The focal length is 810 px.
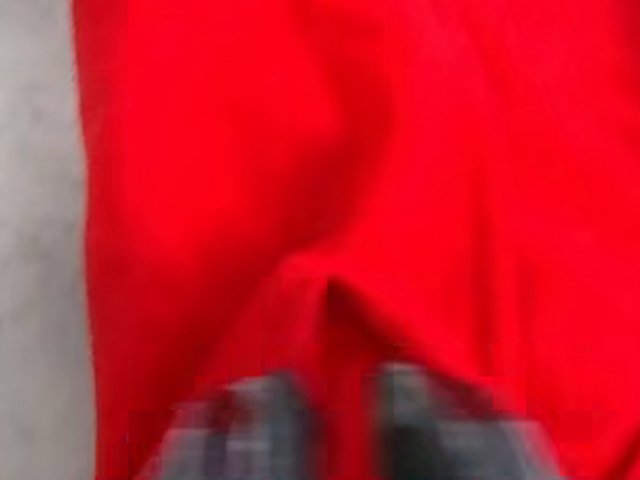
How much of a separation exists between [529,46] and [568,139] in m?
0.023

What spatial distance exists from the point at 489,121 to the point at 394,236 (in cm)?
4.1

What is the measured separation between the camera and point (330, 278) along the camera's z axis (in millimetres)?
122

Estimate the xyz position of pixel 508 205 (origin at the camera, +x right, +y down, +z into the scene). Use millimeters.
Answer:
(34, -6, 152)

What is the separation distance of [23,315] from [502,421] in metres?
0.081

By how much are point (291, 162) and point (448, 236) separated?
30mm

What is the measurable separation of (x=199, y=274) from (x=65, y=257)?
0.084 feet

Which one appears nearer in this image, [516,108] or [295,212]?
[295,212]

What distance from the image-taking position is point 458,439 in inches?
3.00

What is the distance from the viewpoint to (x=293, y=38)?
0.149m

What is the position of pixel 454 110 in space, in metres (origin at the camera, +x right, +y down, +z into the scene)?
(0.024, -0.023, 0.151)

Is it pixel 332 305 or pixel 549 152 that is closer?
pixel 332 305

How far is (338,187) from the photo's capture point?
0.137 metres

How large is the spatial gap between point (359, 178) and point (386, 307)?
0.079 ft

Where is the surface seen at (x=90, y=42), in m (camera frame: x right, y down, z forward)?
(-0.040, -0.034, 0.140)

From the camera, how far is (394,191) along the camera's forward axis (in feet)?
0.445

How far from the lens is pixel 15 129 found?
139mm

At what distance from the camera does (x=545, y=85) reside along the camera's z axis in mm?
173

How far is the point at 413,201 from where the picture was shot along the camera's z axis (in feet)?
0.449

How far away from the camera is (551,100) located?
0.565 feet

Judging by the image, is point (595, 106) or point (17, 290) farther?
point (595, 106)
